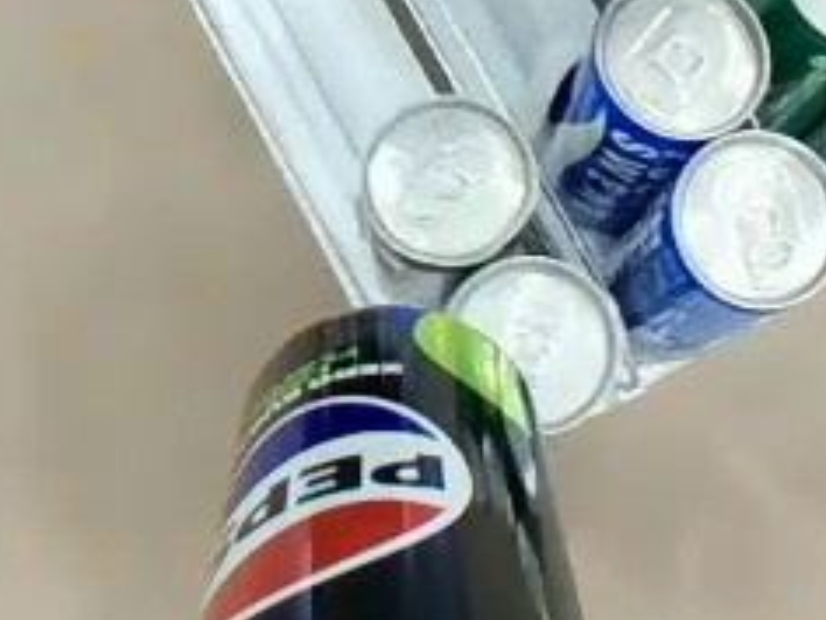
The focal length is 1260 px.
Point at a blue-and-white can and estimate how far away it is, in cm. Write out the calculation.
Location: (750, 232)
Opposite edges: (686, 168), (761, 318)
Size in the image = sqrt((761 - 686)^2 + (318 - 168)^2) = 168 px
Real size: about 4.7 cm
Distance from the camera = focal length * real size / size in the image = 1260 * 4.7 / 168 = 35.2 cm
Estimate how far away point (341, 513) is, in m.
0.139
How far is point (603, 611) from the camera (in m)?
0.473
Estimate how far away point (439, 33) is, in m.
0.495
